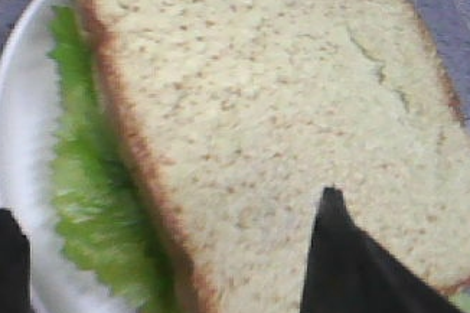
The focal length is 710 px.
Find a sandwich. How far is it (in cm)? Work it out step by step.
Position in the image: (264, 71)
Opposite edges: (65, 244), (425, 29)
Apparent size = √((425 − 65)² + (244 − 29)²) = 419 px
Actual size ≈ 13.4 cm
Distance = focal length × actual size ÷ apparent size = 710 × 13.4 ÷ 419 = 22.7 cm
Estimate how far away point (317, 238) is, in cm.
11.8
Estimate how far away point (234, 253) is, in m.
0.191
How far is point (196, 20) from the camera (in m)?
0.207
